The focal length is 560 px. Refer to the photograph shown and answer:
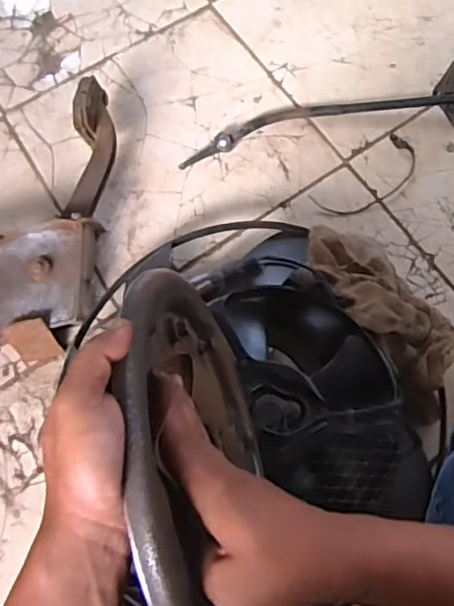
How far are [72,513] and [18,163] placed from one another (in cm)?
71.1

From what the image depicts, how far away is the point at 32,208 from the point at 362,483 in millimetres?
607

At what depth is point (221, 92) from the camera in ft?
2.942

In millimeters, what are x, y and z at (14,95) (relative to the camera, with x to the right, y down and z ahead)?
(-348, -348, 936)

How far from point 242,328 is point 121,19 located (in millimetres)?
616

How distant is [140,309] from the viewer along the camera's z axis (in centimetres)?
39.9

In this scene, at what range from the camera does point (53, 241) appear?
0.772 metres

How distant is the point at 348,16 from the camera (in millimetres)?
902

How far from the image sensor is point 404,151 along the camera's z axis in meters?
0.832

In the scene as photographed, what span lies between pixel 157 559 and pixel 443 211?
657mm

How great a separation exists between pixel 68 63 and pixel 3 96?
0.388 feet

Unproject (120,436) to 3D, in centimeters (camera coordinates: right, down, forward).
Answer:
(-5.4, 6.8, 33.1)

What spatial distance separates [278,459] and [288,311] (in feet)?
0.612

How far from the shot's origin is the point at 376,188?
0.827 meters

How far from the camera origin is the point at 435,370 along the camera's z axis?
683 mm

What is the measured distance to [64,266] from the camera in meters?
0.772

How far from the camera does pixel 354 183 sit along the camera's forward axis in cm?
83.3

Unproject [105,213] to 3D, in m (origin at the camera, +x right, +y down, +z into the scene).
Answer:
(-0.176, -0.139, 0.855)
